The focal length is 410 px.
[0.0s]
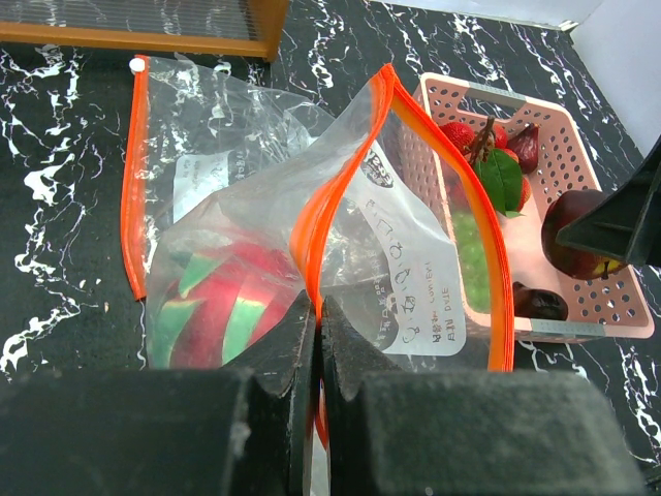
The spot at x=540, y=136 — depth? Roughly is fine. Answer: ~52 centimeters
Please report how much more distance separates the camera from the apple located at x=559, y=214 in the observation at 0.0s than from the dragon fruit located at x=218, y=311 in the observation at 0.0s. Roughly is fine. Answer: ~13 centimeters
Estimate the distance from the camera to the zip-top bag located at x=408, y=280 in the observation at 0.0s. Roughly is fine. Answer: ~21 centimeters
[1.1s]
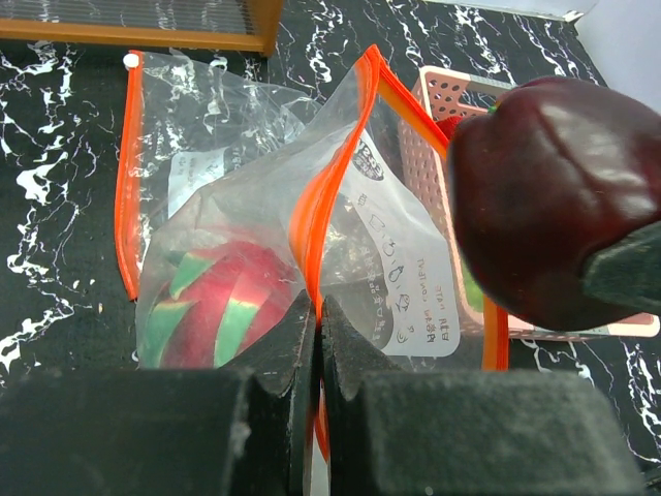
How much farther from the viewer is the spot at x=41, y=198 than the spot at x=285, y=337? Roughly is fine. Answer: ~25 centimeters
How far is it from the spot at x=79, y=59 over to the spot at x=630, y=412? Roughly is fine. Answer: ~68 centimeters
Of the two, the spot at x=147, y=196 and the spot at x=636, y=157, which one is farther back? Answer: the spot at x=147, y=196
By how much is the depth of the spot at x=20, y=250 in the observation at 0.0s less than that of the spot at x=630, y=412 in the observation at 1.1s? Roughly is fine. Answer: 9 centimeters
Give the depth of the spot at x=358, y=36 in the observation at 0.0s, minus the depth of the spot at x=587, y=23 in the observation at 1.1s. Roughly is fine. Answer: -21 centimeters
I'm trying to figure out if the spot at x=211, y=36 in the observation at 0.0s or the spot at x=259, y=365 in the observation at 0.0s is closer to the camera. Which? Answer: the spot at x=259, y=365 in the observation at 0.0s
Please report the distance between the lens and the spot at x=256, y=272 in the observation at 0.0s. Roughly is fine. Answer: ~26 centimeters
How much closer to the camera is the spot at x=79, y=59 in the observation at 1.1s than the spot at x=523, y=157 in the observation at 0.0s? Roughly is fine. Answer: 9 centimeters
